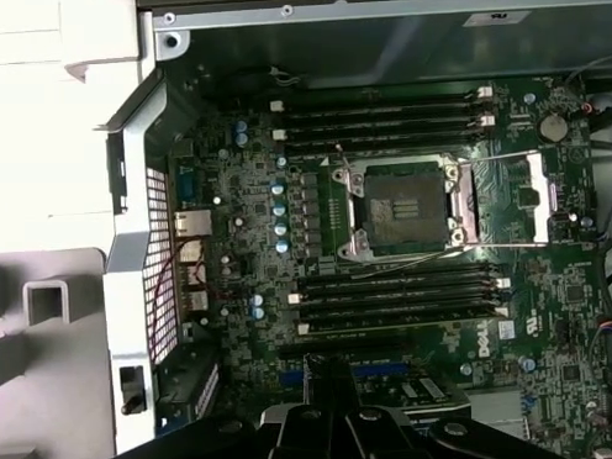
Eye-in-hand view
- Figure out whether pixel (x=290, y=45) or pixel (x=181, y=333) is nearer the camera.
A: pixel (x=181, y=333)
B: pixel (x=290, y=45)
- B: pixel (x=290, y=45)
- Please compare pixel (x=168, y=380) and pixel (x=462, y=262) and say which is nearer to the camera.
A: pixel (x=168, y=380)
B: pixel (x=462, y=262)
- A: pixel (x=168, y=380)
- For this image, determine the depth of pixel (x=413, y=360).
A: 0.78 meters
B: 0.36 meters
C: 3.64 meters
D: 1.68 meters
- B: 0.36 meters
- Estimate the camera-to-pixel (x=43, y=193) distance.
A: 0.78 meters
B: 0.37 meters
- B: 0.37 meters
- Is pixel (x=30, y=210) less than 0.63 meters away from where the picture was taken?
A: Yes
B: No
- A: Yes
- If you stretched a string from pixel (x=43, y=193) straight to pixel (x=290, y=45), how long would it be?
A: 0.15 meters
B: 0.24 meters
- B: 0.24 meters
